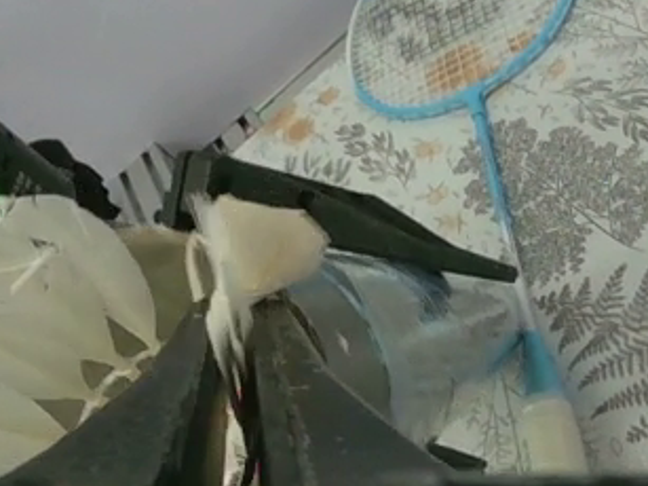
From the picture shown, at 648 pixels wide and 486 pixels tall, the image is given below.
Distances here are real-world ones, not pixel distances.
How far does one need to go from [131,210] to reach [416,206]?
0.318 metres

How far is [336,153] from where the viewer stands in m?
0.717

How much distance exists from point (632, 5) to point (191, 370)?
1.926 ft

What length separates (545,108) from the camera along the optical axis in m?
0.614

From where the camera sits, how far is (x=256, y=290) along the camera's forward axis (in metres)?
0.138

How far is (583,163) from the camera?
0.572 metres

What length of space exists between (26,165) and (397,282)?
158 mm

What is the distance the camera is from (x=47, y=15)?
0.770 metres

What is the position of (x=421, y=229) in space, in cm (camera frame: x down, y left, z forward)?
(-0.6, -3.6, 35.7)

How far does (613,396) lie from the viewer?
47.8cm

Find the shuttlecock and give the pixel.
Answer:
(20, 303)

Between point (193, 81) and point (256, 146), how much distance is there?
12.2 centimetres

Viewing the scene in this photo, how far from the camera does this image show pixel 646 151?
0.550 meters

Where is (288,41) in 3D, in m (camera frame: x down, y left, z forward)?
(-0.194, 0.037, 0.872)

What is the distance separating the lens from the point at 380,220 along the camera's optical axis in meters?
0.333
